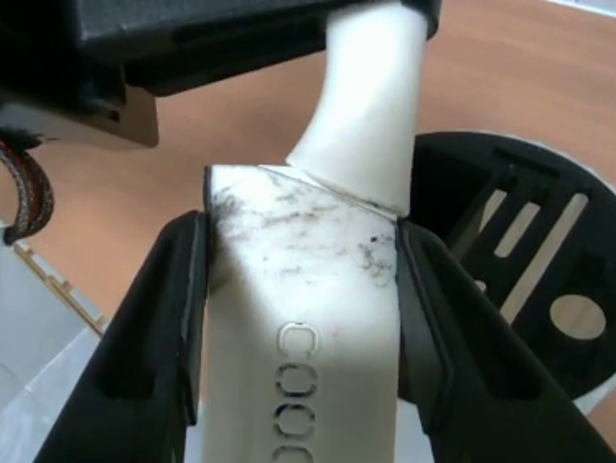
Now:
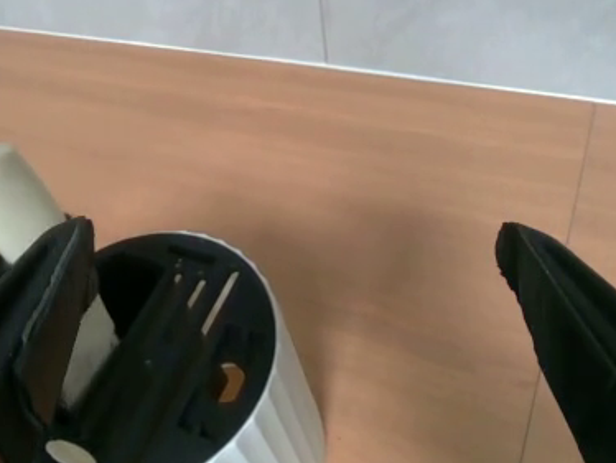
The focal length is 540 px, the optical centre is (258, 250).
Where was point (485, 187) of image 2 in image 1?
out of view
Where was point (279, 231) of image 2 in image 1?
hidden
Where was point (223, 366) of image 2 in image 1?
[549, 297]
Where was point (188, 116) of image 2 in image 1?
hidden
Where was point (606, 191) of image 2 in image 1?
out of view
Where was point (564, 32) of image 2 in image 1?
out of view
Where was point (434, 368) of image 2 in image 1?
out of view
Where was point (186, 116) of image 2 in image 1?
hidden
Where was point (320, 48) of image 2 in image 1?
out of view
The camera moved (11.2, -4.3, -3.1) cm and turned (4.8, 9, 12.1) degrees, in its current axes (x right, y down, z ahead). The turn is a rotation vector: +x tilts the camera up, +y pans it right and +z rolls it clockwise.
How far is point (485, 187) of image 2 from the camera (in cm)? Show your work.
In image 1: out of view, so can't triangulate
Depth: about 57.1 cm
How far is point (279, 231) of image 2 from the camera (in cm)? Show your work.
In image 1: hidden, so can't triangulate
Depth: about 59.4 cm
